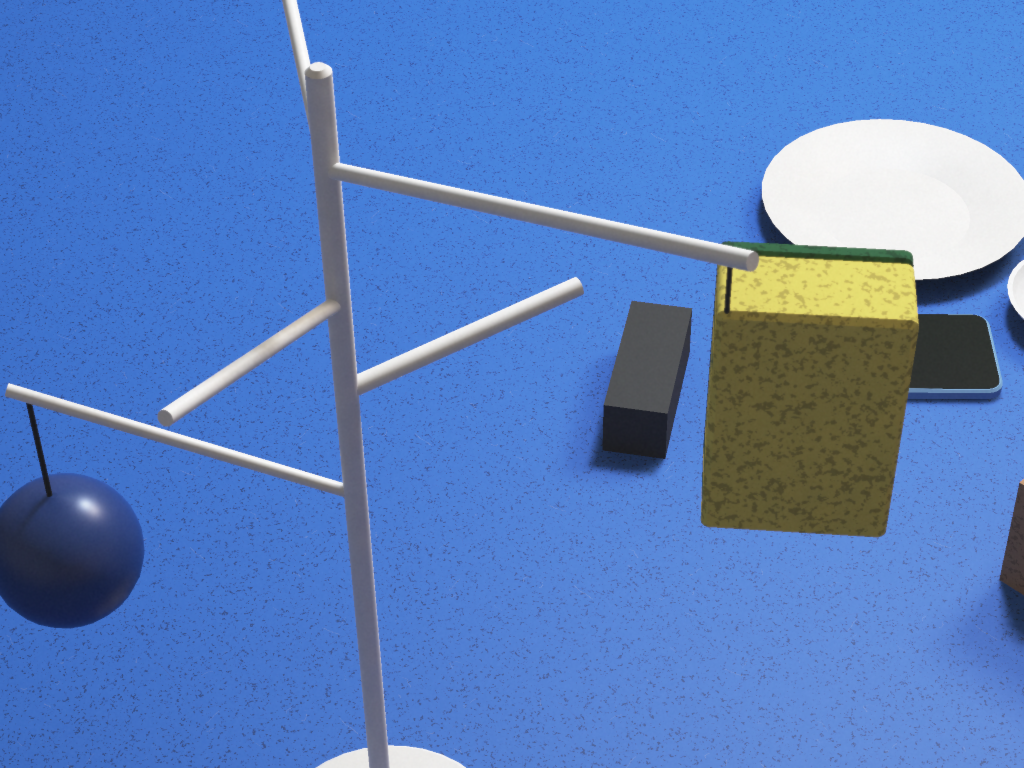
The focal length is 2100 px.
please estimate depth for the ball
(Unit: centimeters)
=> 87.2 centimetres.
Grasp planning: width of the sponge @ (x=808, y=389) (centimeters)?
=> 6.2 centimetres.
I'm trying to figure out if the block @ (x=647, y=380) or the sponge @ (x=808, y=389) is closer to the camera. Which?
=> The sponge.
Am I right that the block @ (x=647, y=380) is wider than 1.9 centimetres? (yes/no)
=> Yes.
